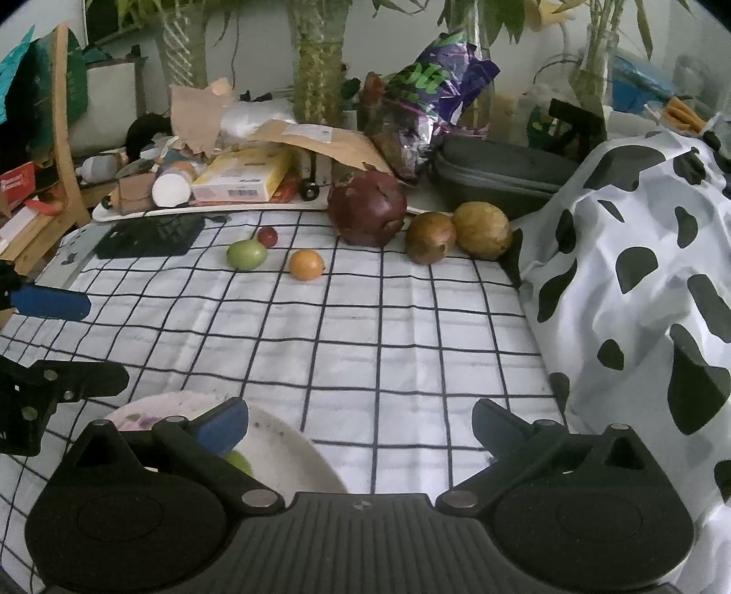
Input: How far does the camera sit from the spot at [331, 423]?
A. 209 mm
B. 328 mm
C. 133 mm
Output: A
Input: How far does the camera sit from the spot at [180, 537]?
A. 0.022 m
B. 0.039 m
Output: B
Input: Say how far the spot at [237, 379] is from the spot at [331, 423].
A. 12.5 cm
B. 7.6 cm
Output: B
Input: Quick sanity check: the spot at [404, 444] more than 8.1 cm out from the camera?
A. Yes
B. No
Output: A
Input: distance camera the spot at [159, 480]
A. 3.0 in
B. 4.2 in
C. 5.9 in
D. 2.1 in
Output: D
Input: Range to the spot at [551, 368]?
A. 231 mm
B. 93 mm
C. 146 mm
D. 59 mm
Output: A
